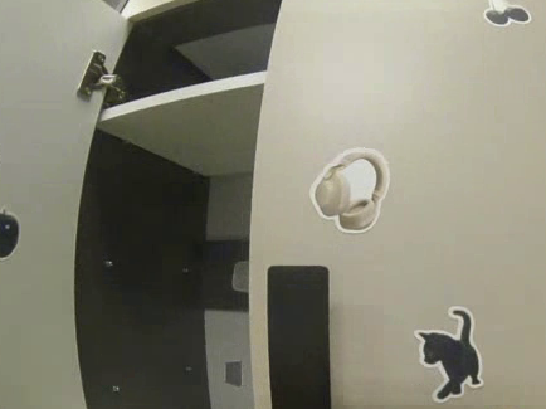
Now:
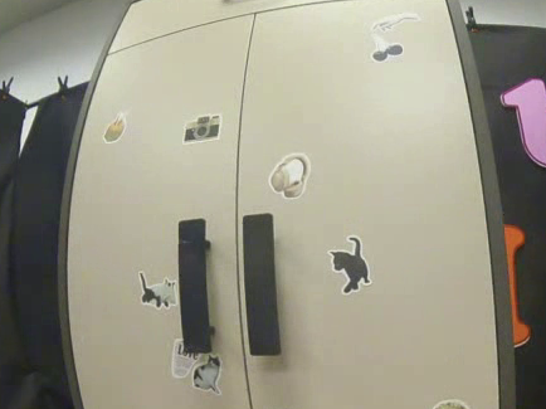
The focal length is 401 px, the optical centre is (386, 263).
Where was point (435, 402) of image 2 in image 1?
out of view
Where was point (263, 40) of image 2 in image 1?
out of view
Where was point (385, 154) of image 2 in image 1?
[519, 169]
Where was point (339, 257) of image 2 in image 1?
[439, 339]
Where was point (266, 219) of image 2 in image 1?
[319, 275]
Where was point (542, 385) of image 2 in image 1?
out of view
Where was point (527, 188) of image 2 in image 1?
out of view
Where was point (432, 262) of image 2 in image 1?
out of view
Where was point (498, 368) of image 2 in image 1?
out of view
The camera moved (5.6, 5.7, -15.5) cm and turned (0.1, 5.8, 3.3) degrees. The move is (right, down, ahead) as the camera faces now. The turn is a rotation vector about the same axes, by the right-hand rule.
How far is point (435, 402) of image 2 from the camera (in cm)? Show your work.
Same point in image 1: out of view, so can't triangulate
Estimated depth: about 37.7 cm
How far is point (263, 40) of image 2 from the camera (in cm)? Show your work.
Same point in image 1: out of view, so can't triangulate
Estimated depth: about 41.8 cm
